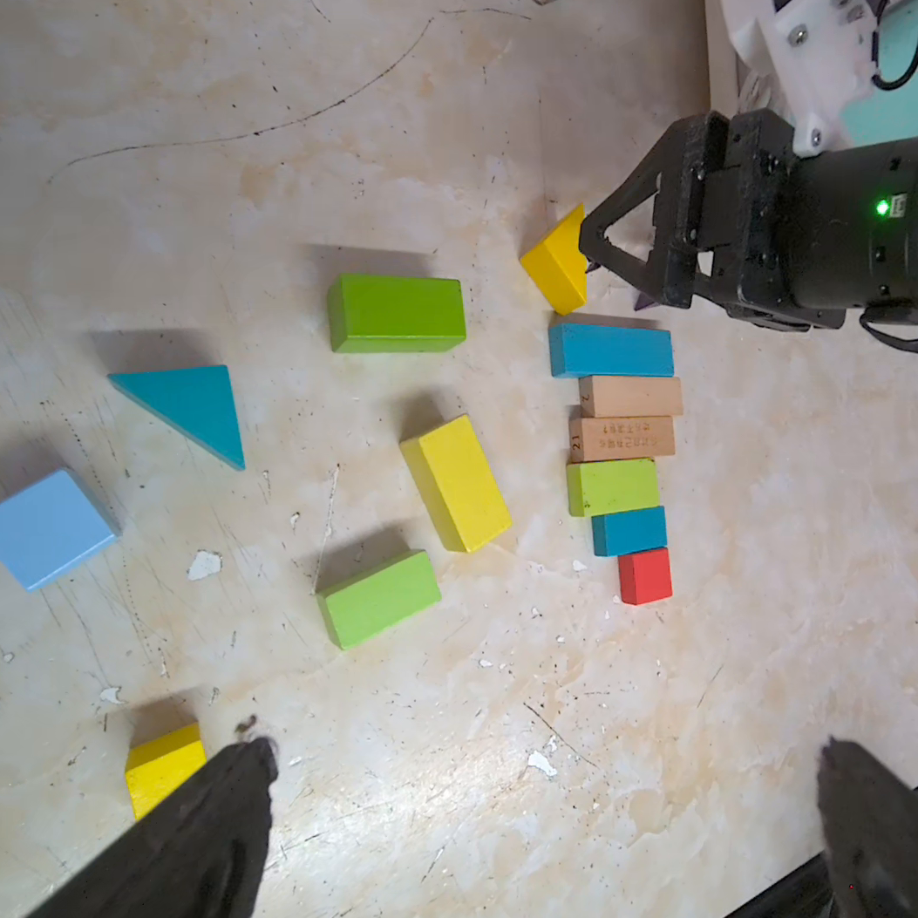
### Would pulling the yellow cube at column 443, row 457 toward the light-blue block at column 48, row 526 mean dragging it to the right in the image? Format: JSON
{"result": "no"}

### In the camera image, if the gripper moves a little to the left, is it moving toward or away from the light blue block at column 623, row 533? Format: JSON
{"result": "away from"}

### To focus on the light blue block at column 623, row 533 instead of the light-blue block at column 48, row 526, should a photographer set the lens nearer or farther? Format: JSON
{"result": "farther"}

### Scanning the image like a line of English text, which would you come to first, the light-blue block at column 48, row 526 or the light blue block at column 623, row 533? Format: JSON
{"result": "the light-blue block"}

### If the light blue block at column 623, row 533 were moved to exactly where the light-blue block at column 48, row 526 is, would it look smaller in the photo? Format: JSON
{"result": "no"}

### Would pushing the yellow cube at column 443, row 457 toward the gripper mean moving it rightward in the camera's view? Format: JSON
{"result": "yes"}

